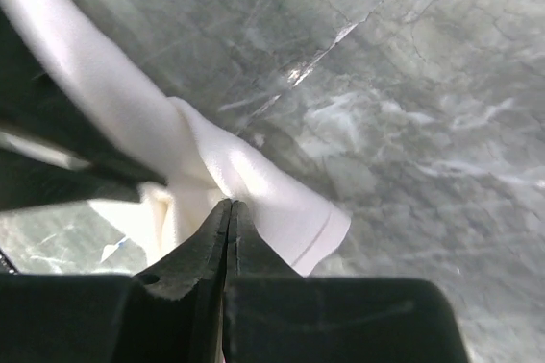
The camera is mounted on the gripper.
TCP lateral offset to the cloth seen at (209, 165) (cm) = 1.1 left
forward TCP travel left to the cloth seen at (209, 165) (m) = 0.025
